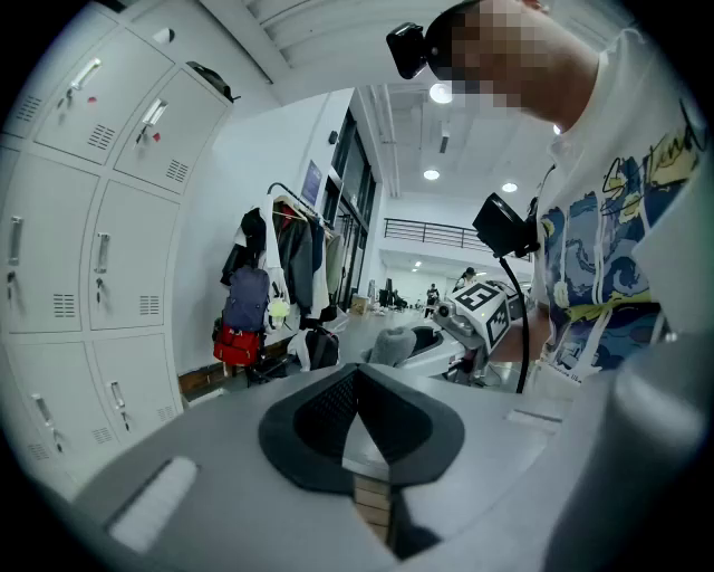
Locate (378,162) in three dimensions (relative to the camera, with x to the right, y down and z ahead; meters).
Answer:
(0.598, -3.394, 4.161)

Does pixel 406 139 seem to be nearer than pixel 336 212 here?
No

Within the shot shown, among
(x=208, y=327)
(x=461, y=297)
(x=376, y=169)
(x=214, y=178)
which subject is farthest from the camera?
(x=376, y=169)

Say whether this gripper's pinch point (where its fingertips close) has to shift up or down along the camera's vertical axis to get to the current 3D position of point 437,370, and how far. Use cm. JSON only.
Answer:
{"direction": "down", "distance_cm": 6.6}

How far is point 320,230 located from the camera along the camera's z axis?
1.382 m

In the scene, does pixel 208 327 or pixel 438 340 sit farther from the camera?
pixel 208 327

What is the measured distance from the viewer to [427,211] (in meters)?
5.667

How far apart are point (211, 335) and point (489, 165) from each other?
6425 mm

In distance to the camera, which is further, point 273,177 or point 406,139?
point 406,139

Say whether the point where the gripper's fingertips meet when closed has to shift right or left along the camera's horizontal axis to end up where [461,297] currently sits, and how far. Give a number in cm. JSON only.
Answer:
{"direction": "right", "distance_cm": 15.8}

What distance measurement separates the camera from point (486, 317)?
0.190 m

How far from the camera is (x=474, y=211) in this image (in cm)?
506.4

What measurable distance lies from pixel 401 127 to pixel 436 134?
0.913 m

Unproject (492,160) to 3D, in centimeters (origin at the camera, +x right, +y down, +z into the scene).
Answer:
(361.7, -328.5, 319.8)

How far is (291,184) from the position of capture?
1.451m

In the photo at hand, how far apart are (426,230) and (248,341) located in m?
6.161

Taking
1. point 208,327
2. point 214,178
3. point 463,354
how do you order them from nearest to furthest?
point 463,354
point 214,178
point 208,327

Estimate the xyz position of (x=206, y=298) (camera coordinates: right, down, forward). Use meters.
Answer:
(-0.982, 0.106, 0.884)

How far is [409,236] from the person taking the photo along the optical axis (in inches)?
231.36

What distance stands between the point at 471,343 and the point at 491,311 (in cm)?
5.2

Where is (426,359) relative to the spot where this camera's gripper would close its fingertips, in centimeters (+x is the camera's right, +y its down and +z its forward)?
(8.3, 4.8, 9.2)

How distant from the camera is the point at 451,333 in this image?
22.5cm

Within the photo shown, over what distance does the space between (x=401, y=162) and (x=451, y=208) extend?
246.1 centimetres

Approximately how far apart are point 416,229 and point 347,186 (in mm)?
3437

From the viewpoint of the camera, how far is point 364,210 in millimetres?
4653

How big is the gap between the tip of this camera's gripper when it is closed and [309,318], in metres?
1.403

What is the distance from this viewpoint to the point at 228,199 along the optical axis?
89.9cm
